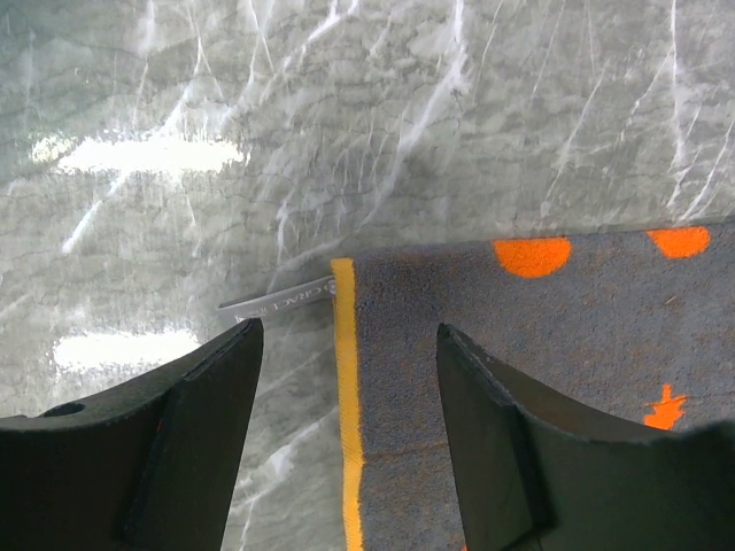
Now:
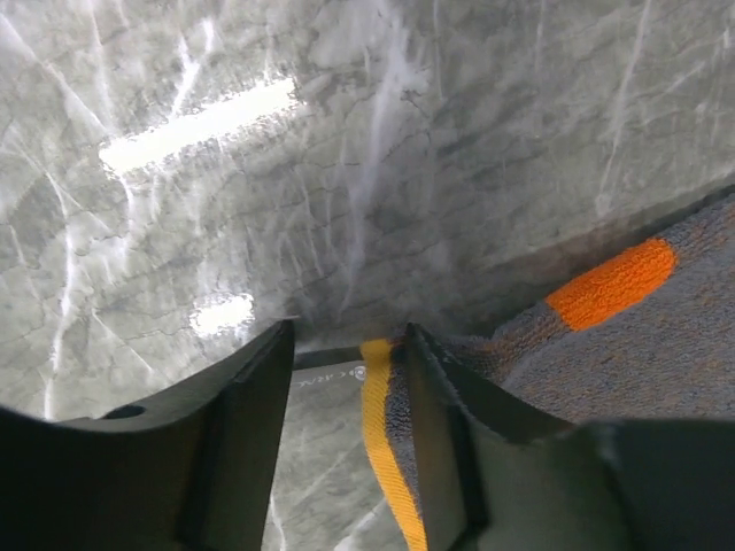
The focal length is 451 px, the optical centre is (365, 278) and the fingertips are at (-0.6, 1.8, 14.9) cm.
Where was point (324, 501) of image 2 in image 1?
[281, 399]
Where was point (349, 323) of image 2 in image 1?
[364, 236]
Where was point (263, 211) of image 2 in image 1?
[339, 129]
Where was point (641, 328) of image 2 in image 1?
[548, 308]
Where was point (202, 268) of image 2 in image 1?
[277, 152]
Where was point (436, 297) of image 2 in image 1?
[429, 238]
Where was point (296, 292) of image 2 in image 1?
[337, 197]
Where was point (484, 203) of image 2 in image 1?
[478, 180]
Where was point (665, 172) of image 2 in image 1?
[581, 202]
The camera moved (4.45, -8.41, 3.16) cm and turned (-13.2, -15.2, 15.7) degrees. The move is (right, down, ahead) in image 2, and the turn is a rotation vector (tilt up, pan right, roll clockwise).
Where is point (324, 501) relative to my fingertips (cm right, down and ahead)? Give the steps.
Match in image 1: (281, 399)
Lens distortion: small
With the camera's turn undone = (281, 399) rotated by (13.2, 15.2, -15.7) degrees = (422, 294)
Disparity in y = 294 - 501 = -207 px
Pixels from centre = 294 - 278 = 16 px
Depth = (focal length * move down - pixels from centre * move ahead) / disparity = (451 * (-8.41) - 16 * 3.16) / (-207) = (-3792.91 - 50.56) / (-207) = -3843.47 / (-207) = 18.6 cm
Right of the camera = (x - centre x) * depth / focal length = (324 - 365) * 18.6 / 451 = -1.7 cm
Down from the camera = (y - centre y) * depth / focal length = (501 - 278) * 18.6 / 451 = 9.2 cm
From the fingertips = (right, down, depth) - fingertips = (-1.7, 9.2, 18.6) - (-0.6, 1.8, 14.9) = (-1.1, 7.4, 3.7) cm
Between the fingers? no
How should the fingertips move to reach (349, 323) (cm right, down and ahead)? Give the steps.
Match in image 1: (364, 236)
Lens distortion: small
With the camera's turn undone = (364, 236) rotated by (13.2, 15.2, -15.7) degrees = (461, 109)
Disparity in y = 109 - 323 = -214 px
Pixels from centre = 109 - 278 = -169 px
Depth = (focal length * move down - pixels from centre * move ahead) / disparity = (451 * (-8.41) - (-169) * 3.16) / (-214) = (-3792.91 - (-534.04)) / (-214) = -3258.87 / (-214) = 15.2 cm
Right of the camera = (x - centre x) * depth / focal length = (349 - 365) * 15.2 / 451 = -0.5 cm
Down from the camera = (y - centre y) * depth / focal length = (323 - 278) * 15.2 / 451 = 1.5 cm
From the fingertips = (right, down, depth) - fingertips = (-0.5, 1.5, 15.2) - (-0.6, 1.8, 14.9) = (0.1, -0.3, 0.3) cm
Between the fingers? yes
